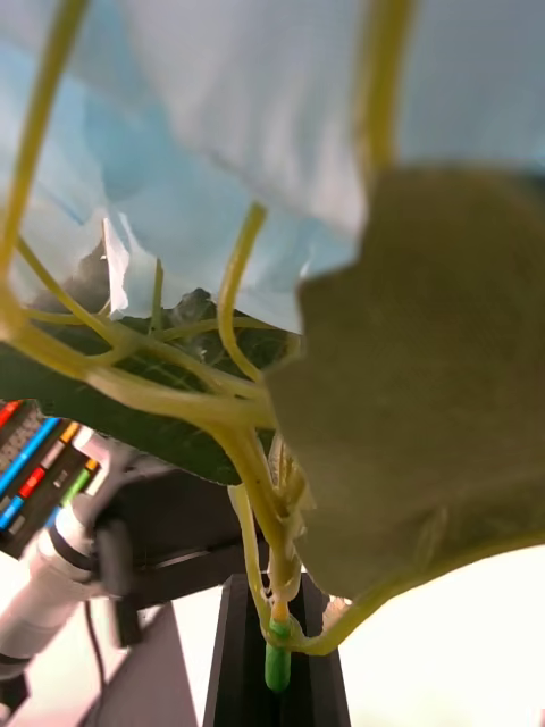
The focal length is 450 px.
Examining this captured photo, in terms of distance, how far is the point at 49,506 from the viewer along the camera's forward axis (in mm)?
1662

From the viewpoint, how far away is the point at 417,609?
18.13 inches

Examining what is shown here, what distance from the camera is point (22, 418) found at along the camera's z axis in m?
1.69

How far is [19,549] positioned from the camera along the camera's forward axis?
5.189 feet

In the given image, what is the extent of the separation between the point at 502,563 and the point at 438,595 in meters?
0.07

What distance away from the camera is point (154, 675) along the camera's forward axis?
2.10 metres

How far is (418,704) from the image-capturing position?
404 millimetres

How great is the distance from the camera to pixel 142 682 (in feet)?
7.05

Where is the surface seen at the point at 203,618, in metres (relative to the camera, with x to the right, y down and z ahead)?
(-0.108, 0.435, 0.761)

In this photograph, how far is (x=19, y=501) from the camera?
5.278 ft

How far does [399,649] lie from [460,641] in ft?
0.23

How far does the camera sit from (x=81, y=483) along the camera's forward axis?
175.3cm

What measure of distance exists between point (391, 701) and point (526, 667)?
0.14 metres

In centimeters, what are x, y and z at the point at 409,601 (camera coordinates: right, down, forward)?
(15.2, 25.3, 47.3)

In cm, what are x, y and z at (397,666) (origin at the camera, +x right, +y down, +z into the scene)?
(13.1, 30.0, 44.0)
